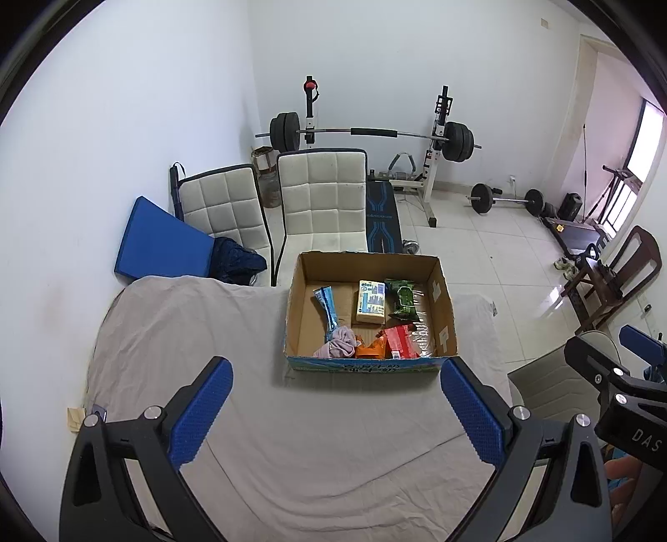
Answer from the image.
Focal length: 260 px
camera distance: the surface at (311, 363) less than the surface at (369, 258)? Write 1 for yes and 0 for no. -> 1
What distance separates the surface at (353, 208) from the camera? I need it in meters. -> 1.141
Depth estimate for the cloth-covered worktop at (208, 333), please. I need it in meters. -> 0.570
